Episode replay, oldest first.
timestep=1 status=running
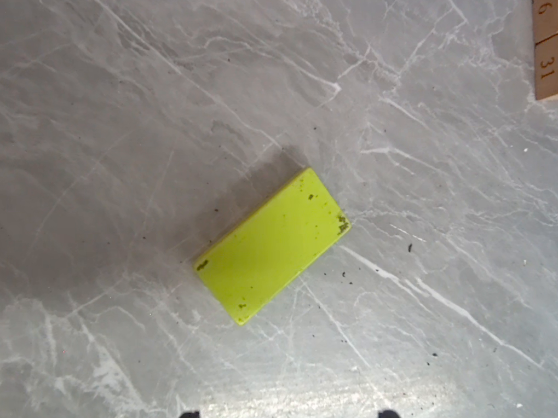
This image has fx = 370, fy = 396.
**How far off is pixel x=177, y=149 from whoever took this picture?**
6.2 inches.

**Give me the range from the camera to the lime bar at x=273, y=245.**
5.8 inches.

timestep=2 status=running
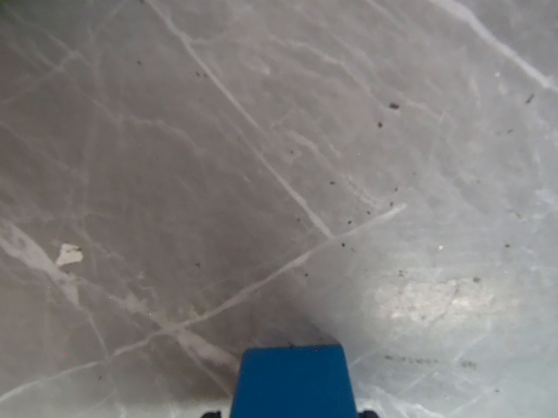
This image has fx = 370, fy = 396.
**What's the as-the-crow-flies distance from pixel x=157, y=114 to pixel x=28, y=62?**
1.3 inches.

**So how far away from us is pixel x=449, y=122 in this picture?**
3.6 inches.

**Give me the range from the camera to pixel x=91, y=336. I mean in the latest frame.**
4.2 inches.

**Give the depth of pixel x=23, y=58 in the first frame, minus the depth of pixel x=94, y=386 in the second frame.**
1.4 inches.

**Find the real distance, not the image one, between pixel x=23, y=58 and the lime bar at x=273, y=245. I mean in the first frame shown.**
4.6 inches.

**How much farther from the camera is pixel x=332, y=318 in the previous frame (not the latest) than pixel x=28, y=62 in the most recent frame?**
3.0 inches.

